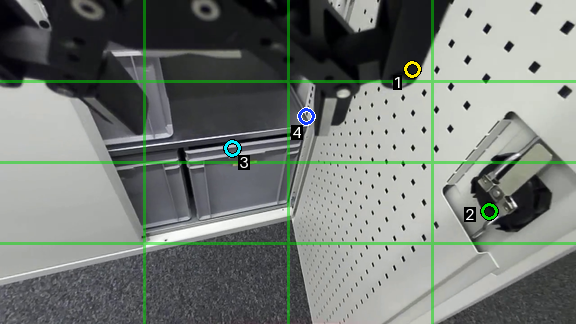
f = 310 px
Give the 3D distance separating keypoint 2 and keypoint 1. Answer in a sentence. They're about 320 millimetres apart.
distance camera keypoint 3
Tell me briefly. Roughly 1010 millimetres.
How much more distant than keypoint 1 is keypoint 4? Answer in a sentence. It's 933 millimetres farther away.
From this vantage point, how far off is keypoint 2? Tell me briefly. Somewhere near 350 millimetres.
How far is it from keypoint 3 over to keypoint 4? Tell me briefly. Estimated: 270 millimetres.
